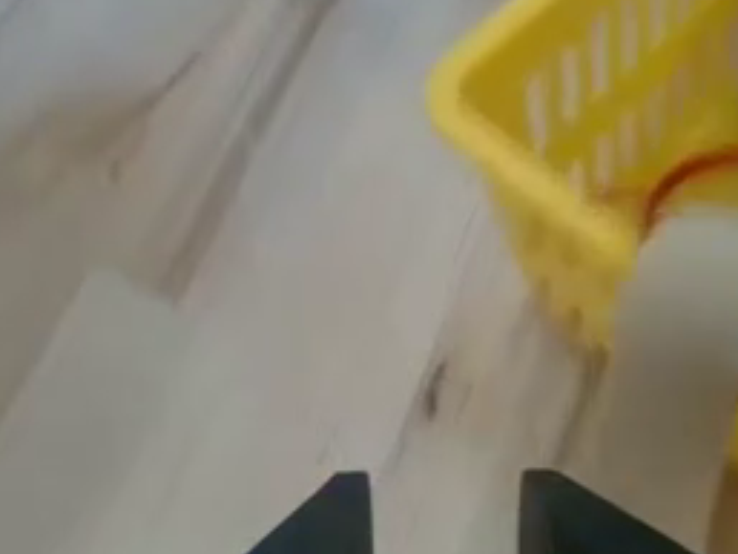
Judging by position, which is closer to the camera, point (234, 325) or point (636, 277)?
point (636, 277)

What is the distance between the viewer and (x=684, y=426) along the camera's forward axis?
104 millimetres

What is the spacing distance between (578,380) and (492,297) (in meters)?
0.022

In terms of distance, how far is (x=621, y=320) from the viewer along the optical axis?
0.345 feet

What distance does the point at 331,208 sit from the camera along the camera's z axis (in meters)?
0.187

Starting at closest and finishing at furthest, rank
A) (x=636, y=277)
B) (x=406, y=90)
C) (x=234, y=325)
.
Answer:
(x=636, y=277) → (x=234, y=325) → (x=406, y=90)

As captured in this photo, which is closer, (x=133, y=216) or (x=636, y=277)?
(x=636, y=277)

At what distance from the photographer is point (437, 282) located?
0.578ft

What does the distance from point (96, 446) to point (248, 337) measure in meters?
0.034

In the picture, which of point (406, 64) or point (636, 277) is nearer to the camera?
point (636, 277)

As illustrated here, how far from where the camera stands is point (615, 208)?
6.77 inches

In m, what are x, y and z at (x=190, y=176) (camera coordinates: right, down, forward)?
(-0.037, -0.020, 0.194)

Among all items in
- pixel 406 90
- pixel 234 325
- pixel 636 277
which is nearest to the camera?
pixel 636 277

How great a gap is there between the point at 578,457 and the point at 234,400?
0.204ft

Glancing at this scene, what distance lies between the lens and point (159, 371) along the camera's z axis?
17.4 cm

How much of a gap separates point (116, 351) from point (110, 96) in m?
0.063

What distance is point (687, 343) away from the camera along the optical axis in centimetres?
10.2

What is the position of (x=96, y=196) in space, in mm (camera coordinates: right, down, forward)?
(-57, -16, 195)

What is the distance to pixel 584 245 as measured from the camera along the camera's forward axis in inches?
4.54

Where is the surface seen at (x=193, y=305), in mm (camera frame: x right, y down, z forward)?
(-34, 6, 180)

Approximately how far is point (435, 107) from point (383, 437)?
65mm

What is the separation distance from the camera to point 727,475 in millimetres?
151

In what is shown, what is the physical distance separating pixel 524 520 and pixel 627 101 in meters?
0.084
